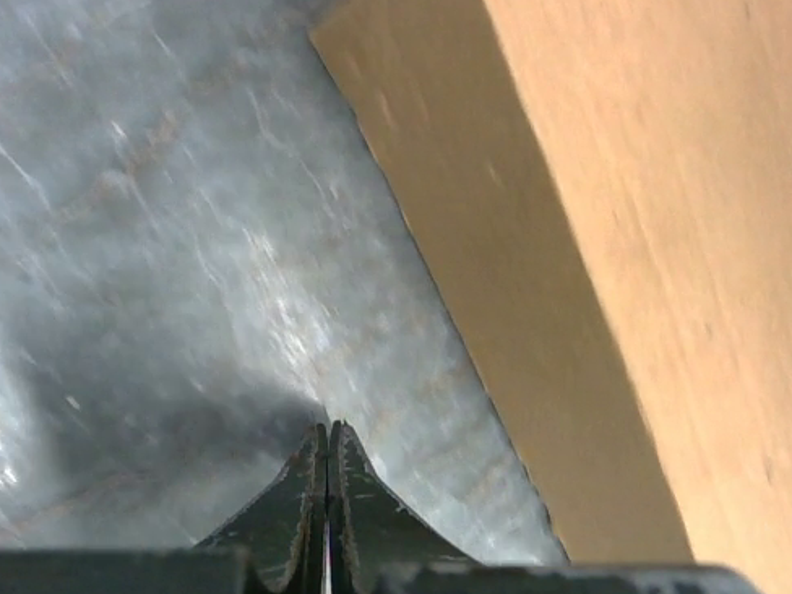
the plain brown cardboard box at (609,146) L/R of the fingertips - right
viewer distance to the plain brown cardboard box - 10.7 cm
